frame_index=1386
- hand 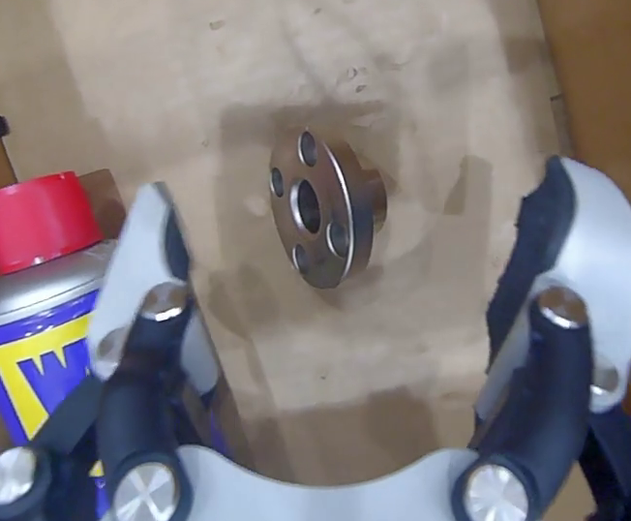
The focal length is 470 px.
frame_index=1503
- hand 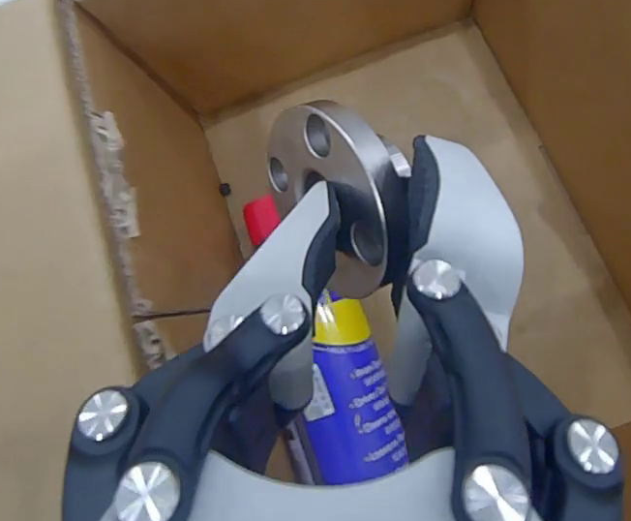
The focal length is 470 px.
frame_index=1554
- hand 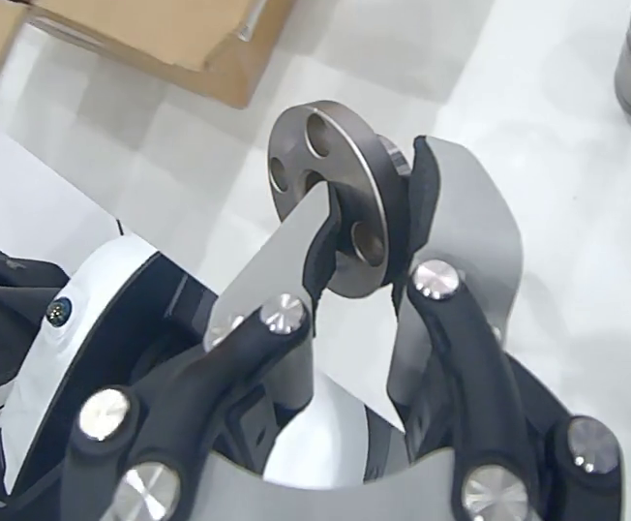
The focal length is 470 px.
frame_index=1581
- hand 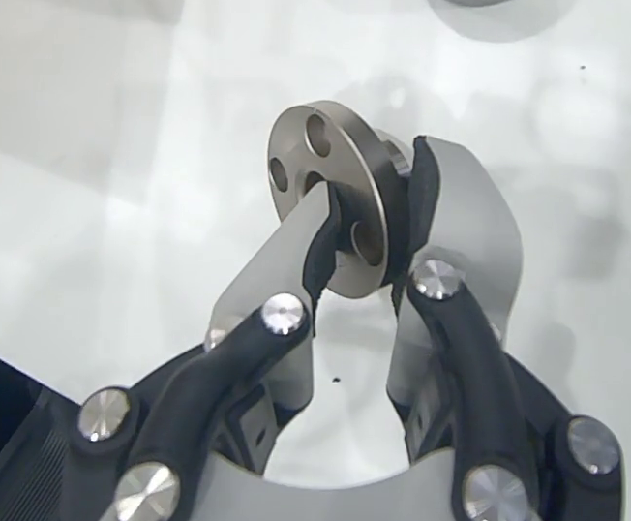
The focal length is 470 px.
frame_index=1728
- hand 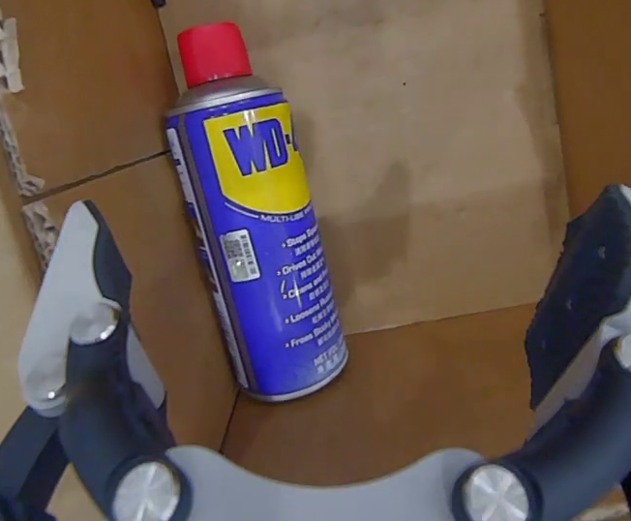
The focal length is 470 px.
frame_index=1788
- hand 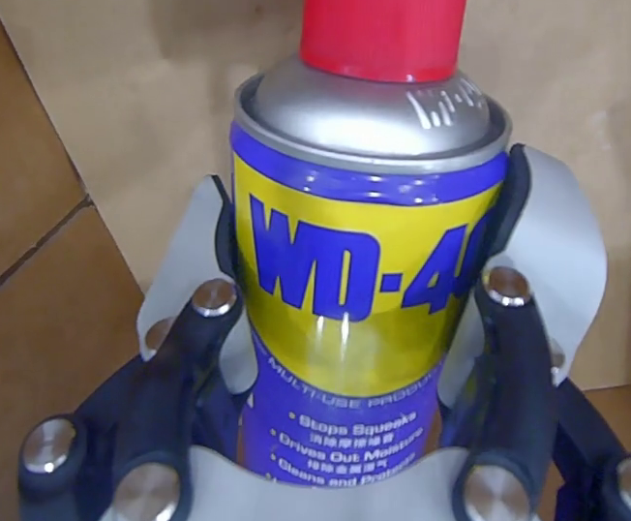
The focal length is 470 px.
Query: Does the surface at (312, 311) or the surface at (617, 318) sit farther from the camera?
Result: The surface at (617, 318) is more distant.
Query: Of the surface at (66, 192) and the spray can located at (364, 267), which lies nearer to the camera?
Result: Looks like the spray can located at (364, 267).
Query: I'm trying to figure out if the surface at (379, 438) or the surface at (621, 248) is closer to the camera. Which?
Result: The surface at (379, 438).
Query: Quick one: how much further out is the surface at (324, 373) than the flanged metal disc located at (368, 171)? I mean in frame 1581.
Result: It's 69 mm deeper.
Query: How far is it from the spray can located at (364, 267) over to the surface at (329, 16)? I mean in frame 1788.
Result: I'd say 49 mm.
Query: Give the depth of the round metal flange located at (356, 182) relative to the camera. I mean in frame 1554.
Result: 120 mm.
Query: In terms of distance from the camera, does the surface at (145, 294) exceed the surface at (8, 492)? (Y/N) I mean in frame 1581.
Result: N
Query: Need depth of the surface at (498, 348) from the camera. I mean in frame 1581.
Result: 81 mm from the camera.
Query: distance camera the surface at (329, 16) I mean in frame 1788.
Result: The surface at (329, 16) sits about 81 mm away.
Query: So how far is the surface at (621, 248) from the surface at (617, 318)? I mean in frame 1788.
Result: Approximately 37 mm.
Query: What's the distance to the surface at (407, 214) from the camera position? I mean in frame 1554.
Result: The camera is 118 mm from the surface at (407, 214).
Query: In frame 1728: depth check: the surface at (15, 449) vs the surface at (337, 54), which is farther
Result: Probably the surface at (337, 54).
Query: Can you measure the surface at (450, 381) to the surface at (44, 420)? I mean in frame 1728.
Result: It's about 204 mm.
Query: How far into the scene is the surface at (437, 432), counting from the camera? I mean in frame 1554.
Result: Approximately 79 mm.
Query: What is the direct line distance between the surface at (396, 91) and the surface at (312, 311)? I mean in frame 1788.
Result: 48 mm or so.
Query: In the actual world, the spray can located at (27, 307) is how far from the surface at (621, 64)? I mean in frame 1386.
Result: 179 mm or so.
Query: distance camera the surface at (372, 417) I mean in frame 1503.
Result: It's about 251 mm away.
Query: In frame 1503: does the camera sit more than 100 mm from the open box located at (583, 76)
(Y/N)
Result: Y
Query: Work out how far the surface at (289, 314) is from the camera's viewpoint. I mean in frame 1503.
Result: About 90 mm from the camera.
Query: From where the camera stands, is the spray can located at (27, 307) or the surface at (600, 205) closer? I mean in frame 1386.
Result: The surface at (600, 205).
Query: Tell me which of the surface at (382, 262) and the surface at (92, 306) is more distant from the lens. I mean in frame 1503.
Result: That's the surface at (92, 306).
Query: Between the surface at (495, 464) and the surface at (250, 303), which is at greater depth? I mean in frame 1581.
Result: The farther one is the surface at (250, 303).
